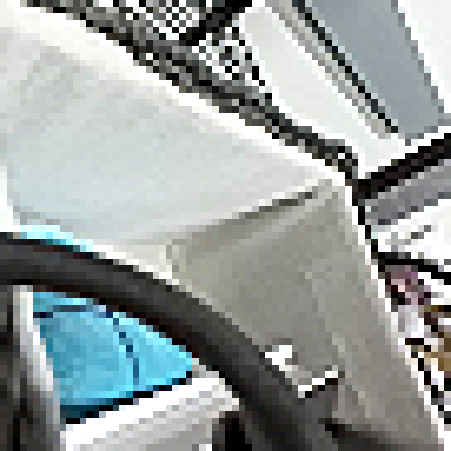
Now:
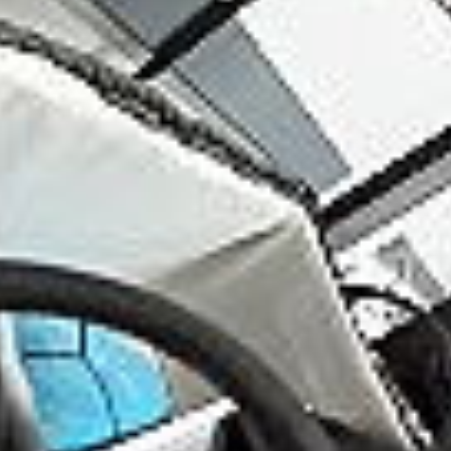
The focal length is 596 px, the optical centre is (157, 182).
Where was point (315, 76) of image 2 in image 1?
[429, 8]
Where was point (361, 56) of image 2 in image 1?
out of view
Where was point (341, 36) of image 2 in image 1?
out of view
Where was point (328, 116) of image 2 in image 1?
[436, 56]
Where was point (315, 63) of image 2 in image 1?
out of view
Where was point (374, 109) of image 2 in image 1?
out of view
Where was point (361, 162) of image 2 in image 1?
out of view
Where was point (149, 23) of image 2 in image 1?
out of view
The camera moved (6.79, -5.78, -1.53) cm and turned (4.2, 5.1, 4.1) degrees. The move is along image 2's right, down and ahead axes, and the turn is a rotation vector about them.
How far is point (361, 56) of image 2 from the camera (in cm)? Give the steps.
In image 1: out of view, so can't triangulate
Estimated depth ≈ 113.7 cm
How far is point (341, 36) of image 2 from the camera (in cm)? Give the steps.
In image 1: out of view, so can't triangulate
Estimated depth ≈ 105.8 cm
